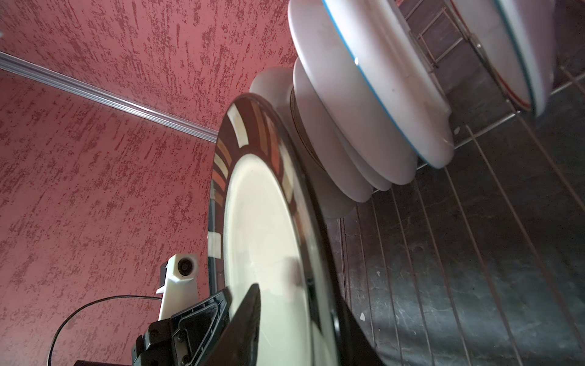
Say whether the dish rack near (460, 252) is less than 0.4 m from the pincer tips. Yep.
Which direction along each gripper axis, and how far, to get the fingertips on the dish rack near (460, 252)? Right by 0.162 m, down by 0.057 m, forward by 0.079 m.
